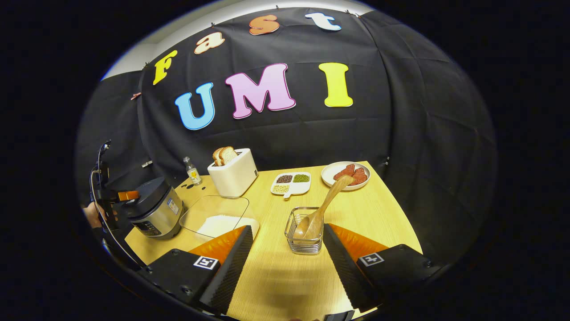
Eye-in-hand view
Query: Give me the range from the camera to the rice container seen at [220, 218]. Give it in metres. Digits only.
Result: 0.427
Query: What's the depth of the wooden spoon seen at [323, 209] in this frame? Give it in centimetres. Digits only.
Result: 28.7
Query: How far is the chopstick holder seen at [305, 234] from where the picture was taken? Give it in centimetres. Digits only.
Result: 26.0
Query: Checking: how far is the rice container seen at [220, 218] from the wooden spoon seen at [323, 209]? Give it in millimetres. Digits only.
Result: 353
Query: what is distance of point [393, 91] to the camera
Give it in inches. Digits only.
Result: 21.9
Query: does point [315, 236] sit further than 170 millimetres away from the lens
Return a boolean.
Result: true
